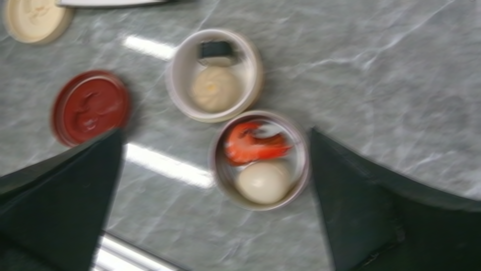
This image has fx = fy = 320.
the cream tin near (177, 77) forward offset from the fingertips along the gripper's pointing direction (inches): 7.9
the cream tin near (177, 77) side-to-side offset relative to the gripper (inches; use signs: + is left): 2.3
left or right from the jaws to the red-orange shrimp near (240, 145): right
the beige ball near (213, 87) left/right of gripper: left
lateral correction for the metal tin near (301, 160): right
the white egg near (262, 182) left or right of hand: right
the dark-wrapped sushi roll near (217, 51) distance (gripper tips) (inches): 9.9
